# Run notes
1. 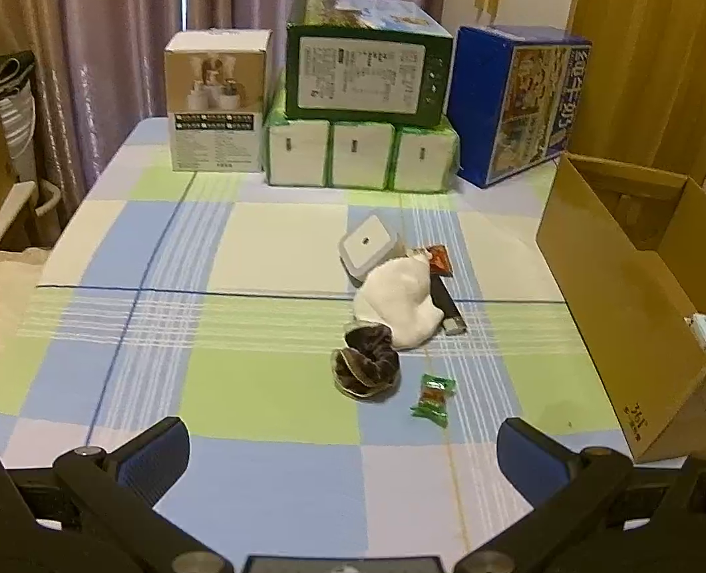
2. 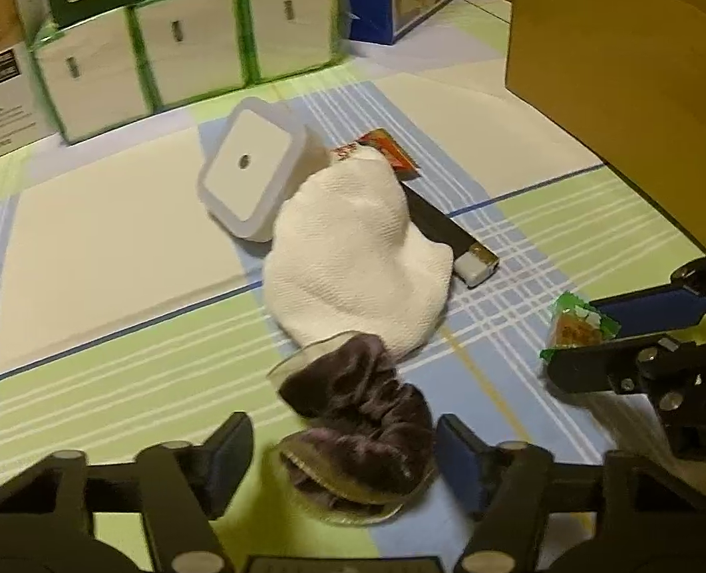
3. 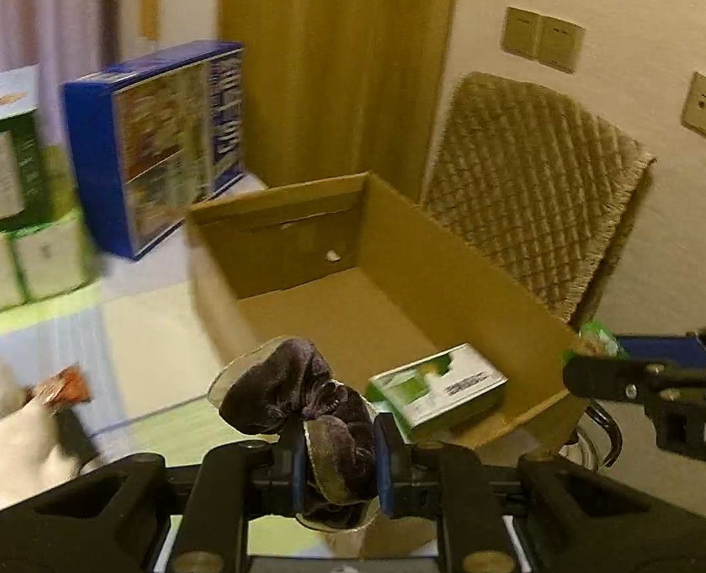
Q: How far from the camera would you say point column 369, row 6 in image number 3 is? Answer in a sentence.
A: The camera sees point column 369, row 6 in image number 3 at a depth of 804 mm.
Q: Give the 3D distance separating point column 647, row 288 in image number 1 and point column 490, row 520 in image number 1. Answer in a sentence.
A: A string stretched from point column 647, row 288 in image number 1 to point column 490, row 520 in image number 1 would measure 234 mm.
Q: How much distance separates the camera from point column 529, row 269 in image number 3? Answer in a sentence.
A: The depth of point column 529, row 269 in image number 3 is 862 mm.
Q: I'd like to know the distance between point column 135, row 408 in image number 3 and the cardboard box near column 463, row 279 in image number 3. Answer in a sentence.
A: A string stretched from point column 135, row 408 in image number 3 to the cardboard box near column 463, row 279 in image number 3 would measure 327 mm.
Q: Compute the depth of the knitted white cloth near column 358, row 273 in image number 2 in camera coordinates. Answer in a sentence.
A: The knitted white cloth near column 358, row 273 in image number 2 lies at roughly 201 mm from the camera.
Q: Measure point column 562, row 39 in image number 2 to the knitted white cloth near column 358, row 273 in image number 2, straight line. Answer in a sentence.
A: Measured in 3D, the distance from point column 562, row 39 in image number 2 to the knitted white cloth near column 358, row 273 in image number 2 is 240 mm.
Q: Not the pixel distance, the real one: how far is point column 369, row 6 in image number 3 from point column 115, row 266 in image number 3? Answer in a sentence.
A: The distance separating point column 369, row 6 in image number 3 and point column 115, row 266 in image number 3 is roughly 628 mm.
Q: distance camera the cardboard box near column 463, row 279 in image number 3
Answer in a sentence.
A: The picture puts the cardboard box near column 463, row 279 in image number 3 at a depth of 456 mm.
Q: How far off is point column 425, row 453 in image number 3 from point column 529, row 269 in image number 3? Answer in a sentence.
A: Measured in 3D, the distance from point column 529, row 269 in image number 3 to point column 425, row 453 in image number 3 is 821 mm.
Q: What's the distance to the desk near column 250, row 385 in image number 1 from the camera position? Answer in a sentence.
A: The camera is separated from the desk near column 250, row 385 in image number 1 by 413 mm.
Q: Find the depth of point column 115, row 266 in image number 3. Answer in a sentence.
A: Point column 115, row 266 in image number 3 is at a depth of 577 mm.
